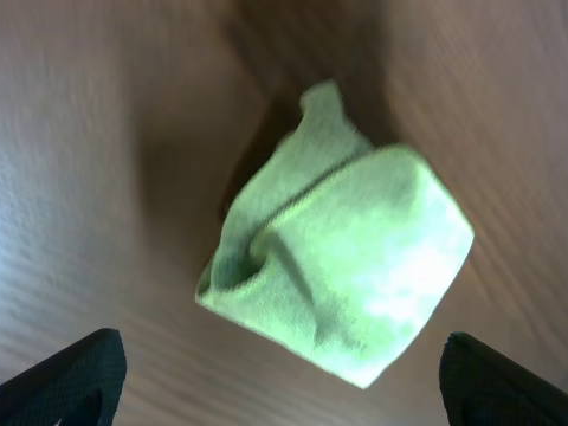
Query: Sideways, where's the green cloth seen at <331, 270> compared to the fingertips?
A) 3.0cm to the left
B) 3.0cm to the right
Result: B
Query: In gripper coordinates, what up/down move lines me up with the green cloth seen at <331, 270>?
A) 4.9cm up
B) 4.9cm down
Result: B
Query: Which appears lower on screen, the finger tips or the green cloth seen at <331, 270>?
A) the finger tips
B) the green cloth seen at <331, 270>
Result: A
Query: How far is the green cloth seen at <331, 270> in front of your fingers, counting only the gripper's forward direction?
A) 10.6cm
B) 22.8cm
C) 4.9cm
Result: A
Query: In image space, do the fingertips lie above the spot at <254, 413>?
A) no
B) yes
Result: B
